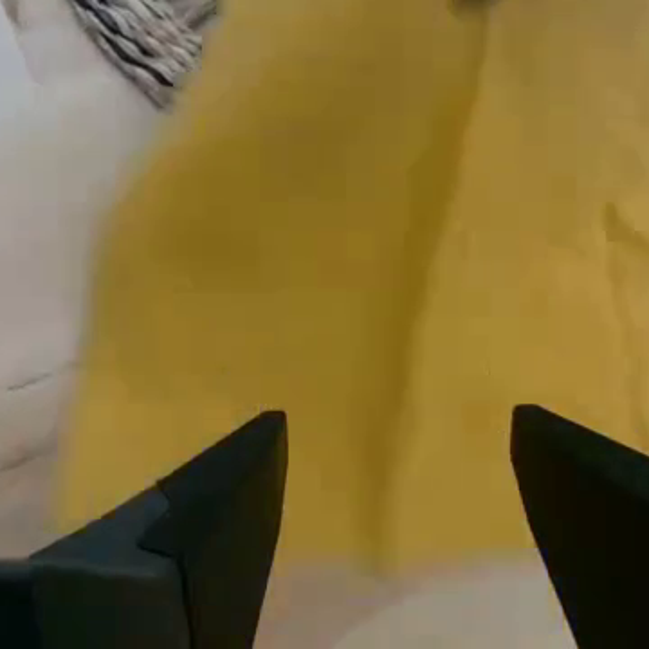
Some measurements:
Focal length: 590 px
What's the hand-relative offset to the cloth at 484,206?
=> 4.5 centimetres right, 2.1 centimetres up and 15.1 centimetres forward to get there.
